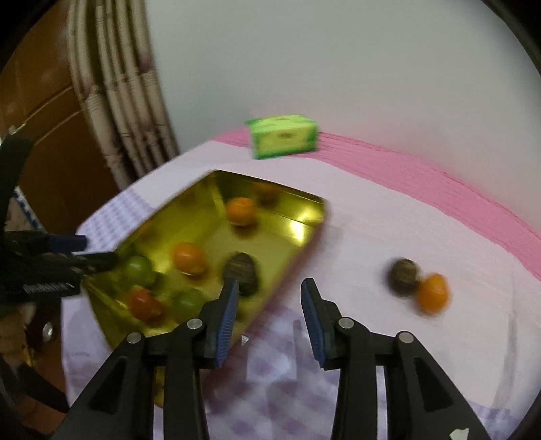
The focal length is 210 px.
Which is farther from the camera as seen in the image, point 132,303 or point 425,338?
point 132,303

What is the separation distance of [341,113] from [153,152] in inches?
39.00

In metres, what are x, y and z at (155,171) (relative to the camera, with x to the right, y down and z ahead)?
(-0.269, -0.139, 0.427)

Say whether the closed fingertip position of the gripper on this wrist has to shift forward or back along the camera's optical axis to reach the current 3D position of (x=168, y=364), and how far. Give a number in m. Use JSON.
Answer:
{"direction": "back", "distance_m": 0.077}

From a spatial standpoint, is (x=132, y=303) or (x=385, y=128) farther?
(x=385, y=128)

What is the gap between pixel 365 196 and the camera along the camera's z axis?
281mm

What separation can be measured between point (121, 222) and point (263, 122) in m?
0.331

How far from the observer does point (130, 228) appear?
0.940 feet

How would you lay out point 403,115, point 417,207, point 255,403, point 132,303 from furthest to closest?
point 403,115
point 417,207
point 132,303
point 255,403

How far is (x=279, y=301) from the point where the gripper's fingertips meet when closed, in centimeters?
6.4

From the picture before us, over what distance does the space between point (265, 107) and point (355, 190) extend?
407 millimetres

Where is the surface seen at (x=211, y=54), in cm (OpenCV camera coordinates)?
(-19.4, -58.9, 49.7)

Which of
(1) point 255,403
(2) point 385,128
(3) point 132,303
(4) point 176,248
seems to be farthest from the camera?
(2) point 385,128

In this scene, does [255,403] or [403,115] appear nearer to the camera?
[255,403]

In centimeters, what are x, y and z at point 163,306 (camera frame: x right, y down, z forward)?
(-11.1, 8.0, 18.8)

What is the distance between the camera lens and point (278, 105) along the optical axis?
50.0cm

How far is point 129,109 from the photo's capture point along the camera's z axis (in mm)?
745

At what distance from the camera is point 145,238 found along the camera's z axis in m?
0.221

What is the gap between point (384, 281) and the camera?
18.4 centimetres

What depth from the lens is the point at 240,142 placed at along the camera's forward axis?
0.473 m

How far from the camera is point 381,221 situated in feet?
0.796

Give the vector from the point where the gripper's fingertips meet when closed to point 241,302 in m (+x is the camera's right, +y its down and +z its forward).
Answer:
(-0.027, 0.032, 0.059)

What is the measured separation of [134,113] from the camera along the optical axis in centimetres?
78.2

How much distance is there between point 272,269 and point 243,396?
0.127 metres

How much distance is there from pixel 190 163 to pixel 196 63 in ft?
1.669

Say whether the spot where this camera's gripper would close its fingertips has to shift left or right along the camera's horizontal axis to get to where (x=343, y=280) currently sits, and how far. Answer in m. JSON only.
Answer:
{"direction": "right", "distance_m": 0.072}

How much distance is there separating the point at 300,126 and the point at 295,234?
0.234 m
